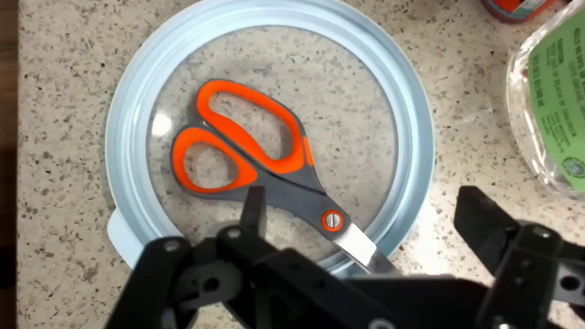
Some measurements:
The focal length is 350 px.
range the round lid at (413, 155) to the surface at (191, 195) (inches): 5.3
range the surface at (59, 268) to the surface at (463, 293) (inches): 8.4
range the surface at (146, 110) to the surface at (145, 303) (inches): 6.2
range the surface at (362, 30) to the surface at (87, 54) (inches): 6.8
